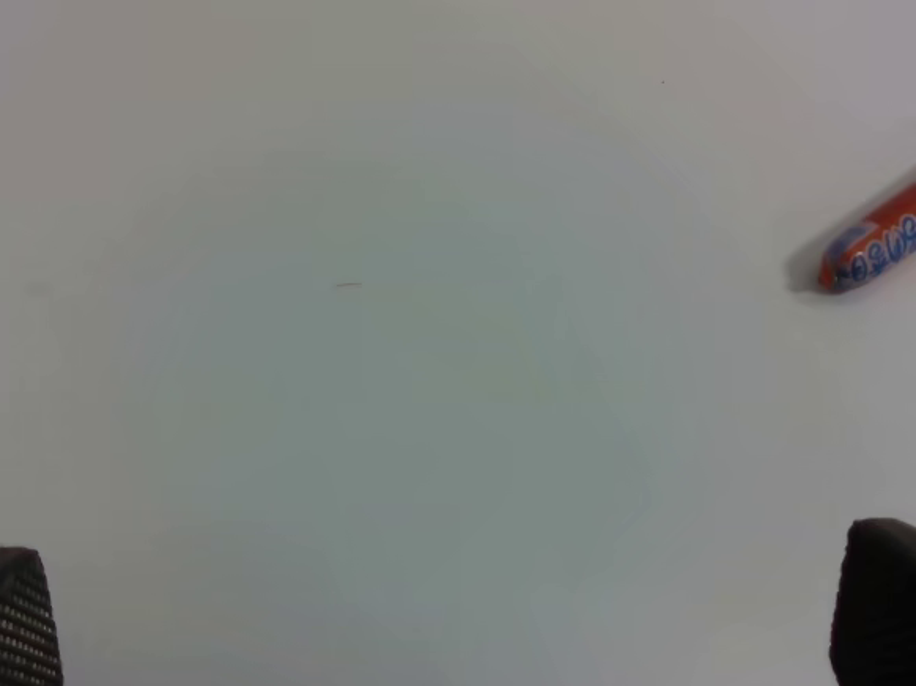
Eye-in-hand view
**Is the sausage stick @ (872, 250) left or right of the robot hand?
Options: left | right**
right

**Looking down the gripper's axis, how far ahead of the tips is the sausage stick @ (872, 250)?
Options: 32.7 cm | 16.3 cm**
32.7 cm

